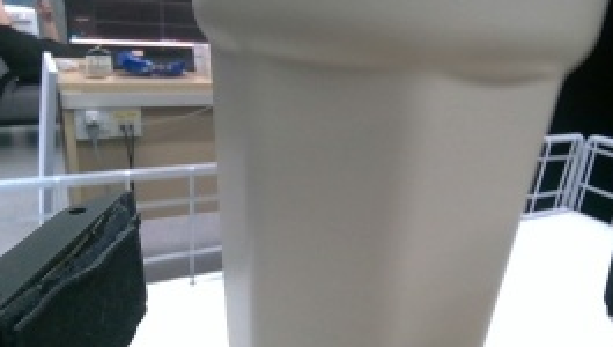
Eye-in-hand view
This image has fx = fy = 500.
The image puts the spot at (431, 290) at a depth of 4.1 inches.
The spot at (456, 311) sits 4.3 inches from the camera.
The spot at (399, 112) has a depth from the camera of 3.5 inches.
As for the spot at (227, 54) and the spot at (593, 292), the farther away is the spot at (593, 292).
